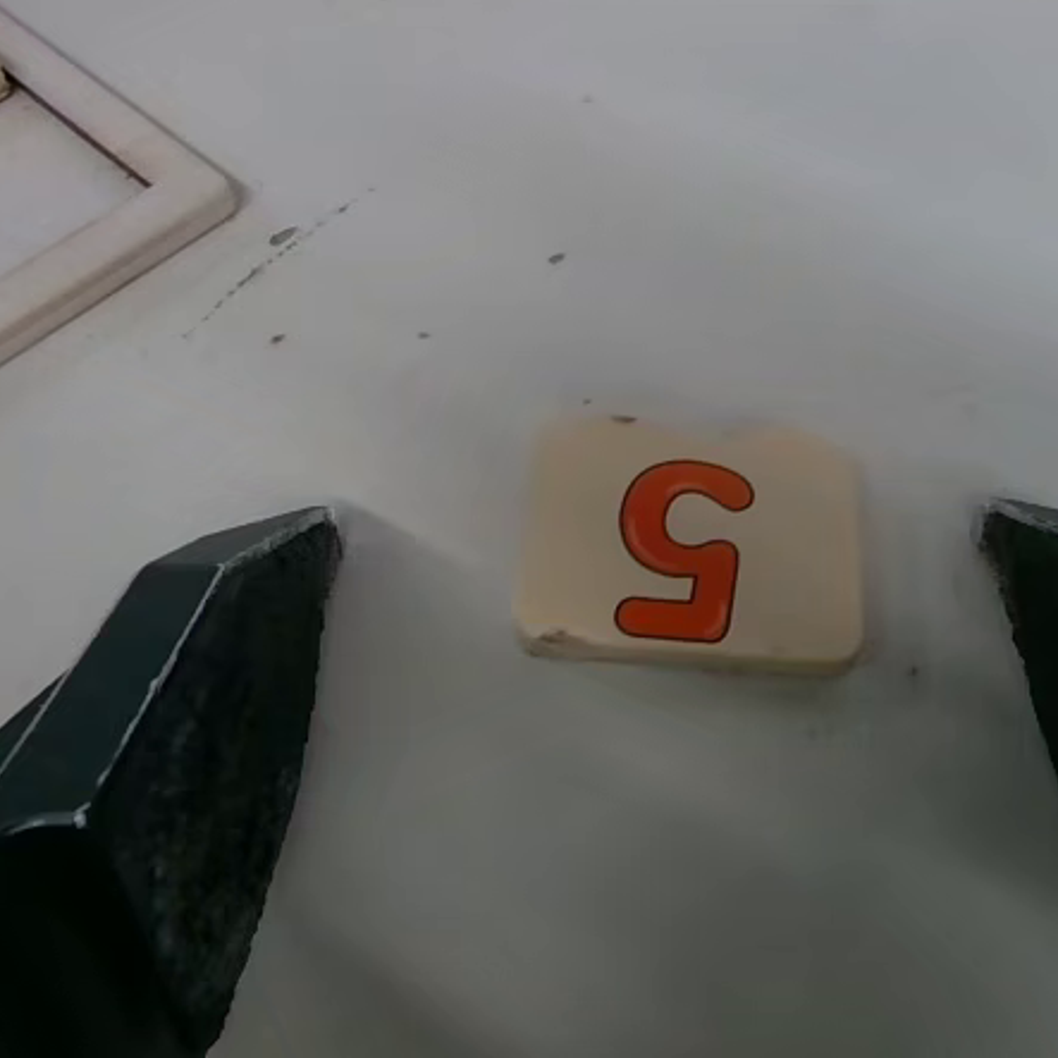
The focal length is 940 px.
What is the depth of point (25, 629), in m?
0.099
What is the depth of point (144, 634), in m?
0.067
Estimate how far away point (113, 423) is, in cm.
11.3
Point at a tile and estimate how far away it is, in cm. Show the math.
Location: (677, 545)
Opposite edges: (525, 533), (859, 555)
Size in pixels = sqrt((859 - 525)^2 + (555 - 533)^2) = 335 px
Real size: about 3.5 cm
Depth = focal length * real size / size in pixels = 940 * 3.5 / 335 = 9.8 cm
